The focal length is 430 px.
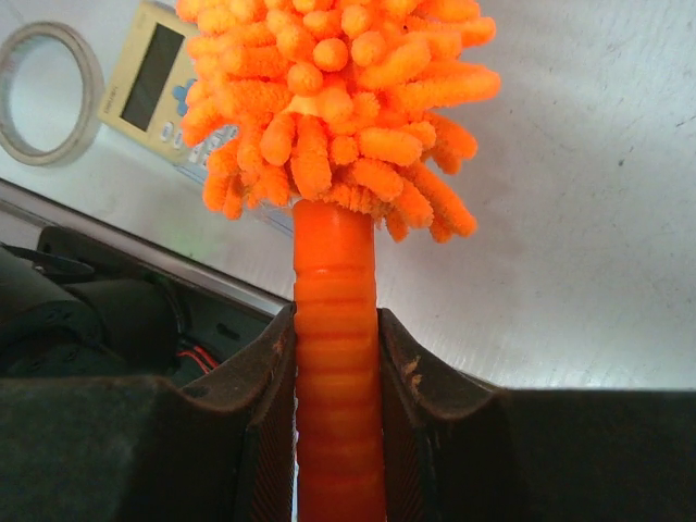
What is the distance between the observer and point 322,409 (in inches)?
4.49

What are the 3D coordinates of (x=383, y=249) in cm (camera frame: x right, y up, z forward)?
(2.0, 0.9, 23.6)

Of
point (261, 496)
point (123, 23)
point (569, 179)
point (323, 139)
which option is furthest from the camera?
point (123, 23)

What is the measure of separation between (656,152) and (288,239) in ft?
0.620

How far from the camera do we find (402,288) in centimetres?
23.4

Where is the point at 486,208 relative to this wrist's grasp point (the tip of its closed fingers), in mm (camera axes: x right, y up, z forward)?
(73, 47, 71)

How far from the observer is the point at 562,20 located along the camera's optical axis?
20.6 centimetres

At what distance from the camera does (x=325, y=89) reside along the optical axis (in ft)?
0.355

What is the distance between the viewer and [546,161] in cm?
21.1

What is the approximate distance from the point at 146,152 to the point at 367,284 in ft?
0.709

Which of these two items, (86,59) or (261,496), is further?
(86,59)

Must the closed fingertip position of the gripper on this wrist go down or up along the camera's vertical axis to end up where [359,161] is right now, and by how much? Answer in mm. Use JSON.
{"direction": "up", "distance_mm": 44}

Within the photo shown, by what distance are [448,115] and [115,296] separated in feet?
0.645

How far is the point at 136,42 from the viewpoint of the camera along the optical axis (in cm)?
25.6

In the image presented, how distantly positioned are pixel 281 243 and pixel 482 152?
12.1 centimetres

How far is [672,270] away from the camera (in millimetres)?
199

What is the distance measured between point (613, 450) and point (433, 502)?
38 millimetres

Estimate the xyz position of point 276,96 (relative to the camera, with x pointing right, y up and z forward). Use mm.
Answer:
(-18, 43, 109)

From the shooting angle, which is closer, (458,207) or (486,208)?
(458,207)

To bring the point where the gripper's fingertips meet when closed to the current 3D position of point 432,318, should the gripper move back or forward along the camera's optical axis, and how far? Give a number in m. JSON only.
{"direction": "forward", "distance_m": 0.081}

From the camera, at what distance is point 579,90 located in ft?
0.675

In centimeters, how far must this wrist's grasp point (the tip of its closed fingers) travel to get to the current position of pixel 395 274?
9.1

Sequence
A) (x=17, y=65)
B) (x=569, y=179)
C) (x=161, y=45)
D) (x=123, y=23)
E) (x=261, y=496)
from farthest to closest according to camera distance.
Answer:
(x=17, y=65) > (x=123, y=23) > (x=161, y=45) > (x=569, y=179) > (x=261, y=496)

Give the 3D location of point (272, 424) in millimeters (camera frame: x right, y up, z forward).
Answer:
(-13, -27, 74)

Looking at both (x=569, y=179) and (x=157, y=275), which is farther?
(x=157, y=275)

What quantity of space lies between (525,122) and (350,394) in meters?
0.169

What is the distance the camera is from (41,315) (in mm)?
153
